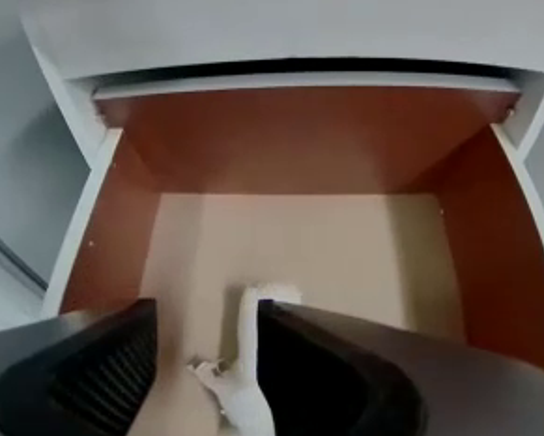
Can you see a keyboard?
no
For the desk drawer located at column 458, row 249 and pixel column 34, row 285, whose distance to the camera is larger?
pixel column 34, row 285
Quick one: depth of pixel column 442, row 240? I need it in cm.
25.0
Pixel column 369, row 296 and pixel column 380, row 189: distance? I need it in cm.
9.4
